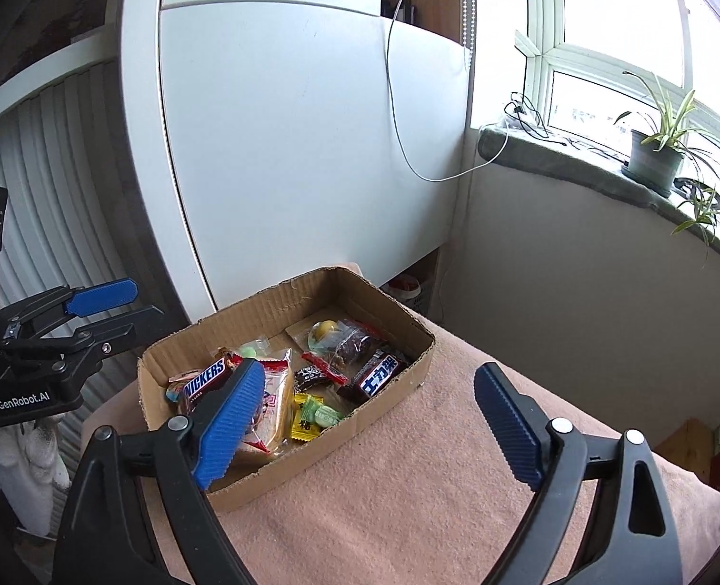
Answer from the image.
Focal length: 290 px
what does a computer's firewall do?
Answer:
filters network traffic
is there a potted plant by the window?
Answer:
yes, there is
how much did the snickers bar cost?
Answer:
i can't tell its price from the photo.
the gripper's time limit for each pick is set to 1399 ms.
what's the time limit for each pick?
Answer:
it's set to 1399 ms per pick.
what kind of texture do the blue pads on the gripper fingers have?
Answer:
fine ridges
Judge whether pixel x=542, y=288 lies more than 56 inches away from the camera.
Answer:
no
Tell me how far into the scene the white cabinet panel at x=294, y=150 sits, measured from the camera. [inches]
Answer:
13.0 inches
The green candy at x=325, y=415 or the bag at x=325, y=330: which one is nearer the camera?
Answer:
the green candy
